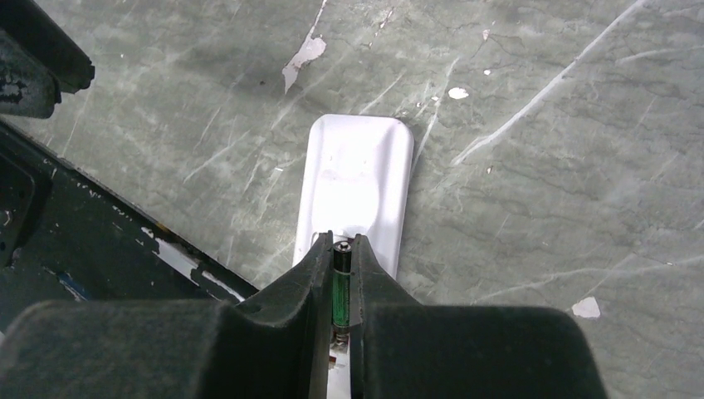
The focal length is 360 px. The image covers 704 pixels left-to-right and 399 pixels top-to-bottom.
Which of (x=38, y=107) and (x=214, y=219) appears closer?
(x=38, y=107)

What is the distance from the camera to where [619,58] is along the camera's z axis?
0.145m

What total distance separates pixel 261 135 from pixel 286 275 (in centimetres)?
11.8

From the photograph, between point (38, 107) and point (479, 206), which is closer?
point (38, 107)

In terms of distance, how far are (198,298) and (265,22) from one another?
16.0 cm

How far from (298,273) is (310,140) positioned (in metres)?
0.087

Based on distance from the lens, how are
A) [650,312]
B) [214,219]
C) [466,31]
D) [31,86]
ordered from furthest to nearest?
1. [214,219]
2. [466,31]
3. [650,312]
4. [31,86]

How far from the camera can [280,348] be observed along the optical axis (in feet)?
0.155

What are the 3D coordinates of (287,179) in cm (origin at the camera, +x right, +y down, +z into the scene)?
(-3.8, -1.0, 19.1)

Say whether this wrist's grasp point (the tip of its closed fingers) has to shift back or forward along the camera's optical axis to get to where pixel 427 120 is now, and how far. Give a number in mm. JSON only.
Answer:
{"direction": "forward", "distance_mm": 20}

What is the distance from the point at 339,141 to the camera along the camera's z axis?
0.536 ft

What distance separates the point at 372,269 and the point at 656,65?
141 millimetres

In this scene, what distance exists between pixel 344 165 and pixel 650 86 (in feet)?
0.417

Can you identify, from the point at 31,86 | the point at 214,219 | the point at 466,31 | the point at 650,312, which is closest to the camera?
the point at 31,86

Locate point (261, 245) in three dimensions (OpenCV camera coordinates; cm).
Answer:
(-5.3, 2.6, 19.5)

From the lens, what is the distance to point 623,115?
0.473 feet

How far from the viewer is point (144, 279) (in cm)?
21.9

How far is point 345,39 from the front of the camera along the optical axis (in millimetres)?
183

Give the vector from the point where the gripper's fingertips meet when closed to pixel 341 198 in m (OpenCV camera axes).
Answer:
(-0.002, -0.018, 0.010)

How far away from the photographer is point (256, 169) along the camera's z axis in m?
0.198

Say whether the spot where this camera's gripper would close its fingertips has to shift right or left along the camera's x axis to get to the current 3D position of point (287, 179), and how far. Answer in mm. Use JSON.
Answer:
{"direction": "left", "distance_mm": 32}

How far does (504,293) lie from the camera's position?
15.6 centimetres

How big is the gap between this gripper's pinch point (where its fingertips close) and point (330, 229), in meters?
0.014

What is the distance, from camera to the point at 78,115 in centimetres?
24.3

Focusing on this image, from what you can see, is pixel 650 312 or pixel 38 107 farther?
pixel 650 312

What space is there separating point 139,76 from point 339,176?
0.161m

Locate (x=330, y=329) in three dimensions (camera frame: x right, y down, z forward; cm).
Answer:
(-0.9, 4.1, 11.3)
